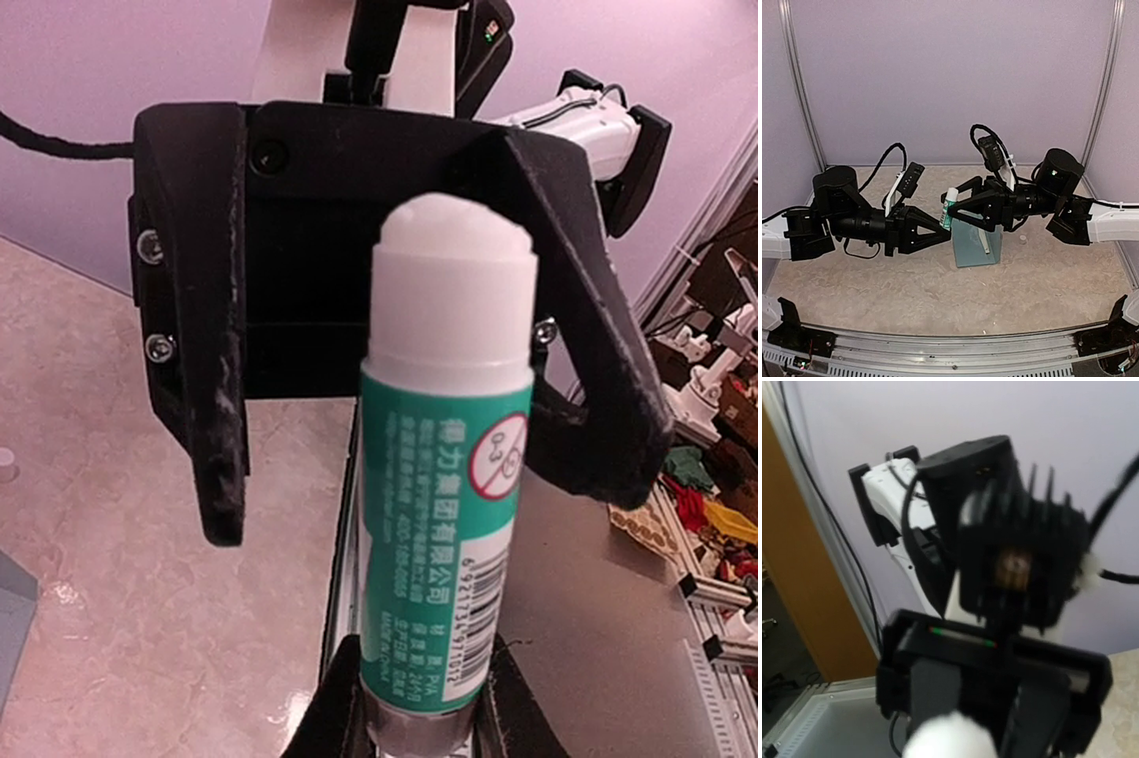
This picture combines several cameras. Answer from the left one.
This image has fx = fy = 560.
Question: Find which of the surface at column 531, row 103 and the green-and-white glue stick at column 450, row 521 lies farther from the camera.
Answer: surface at column 531, row 103

Question: Find which of the surface at column 216, row 565 and the surface at column 724, row 220 lies farther from the camera.
Answer: surface at column 724, row 220

Question: Find which of the surface at column 673, row 696 and the surface at column 307, row 653 lies farther from the camera.
Answer: surface at column 673, row 696

Question: Find which of the surface at column 408, row 108 and the surface at column 746, row 514 lies farther from the camera.
Answer: surface at column 746, row 514

